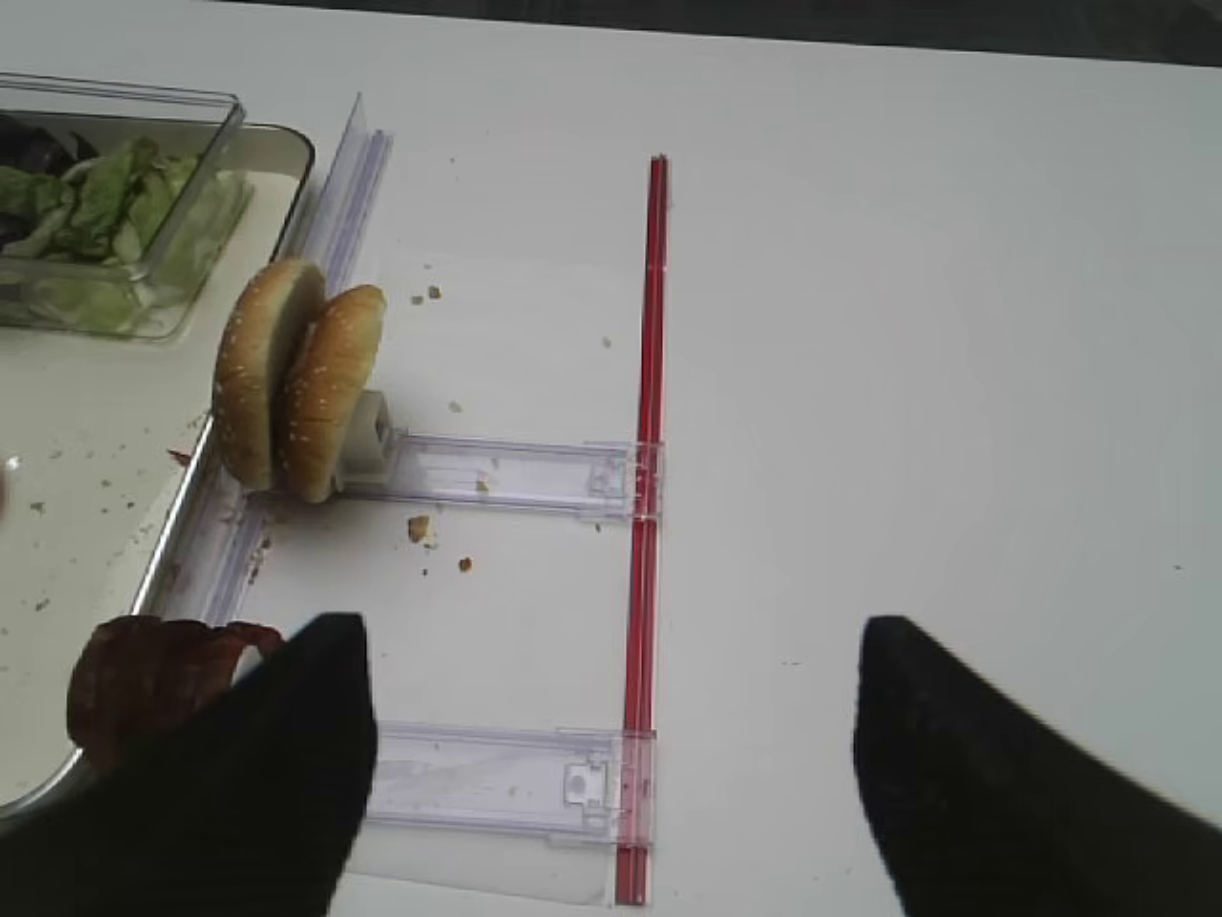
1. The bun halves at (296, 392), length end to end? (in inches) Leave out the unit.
3.2
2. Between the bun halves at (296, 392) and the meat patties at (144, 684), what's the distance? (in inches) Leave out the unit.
4.3
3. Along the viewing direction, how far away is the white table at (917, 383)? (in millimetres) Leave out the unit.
454
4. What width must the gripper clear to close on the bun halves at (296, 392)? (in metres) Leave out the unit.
0.026
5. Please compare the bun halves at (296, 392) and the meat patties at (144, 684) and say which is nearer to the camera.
meat patties
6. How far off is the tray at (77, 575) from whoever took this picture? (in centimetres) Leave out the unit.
37.0
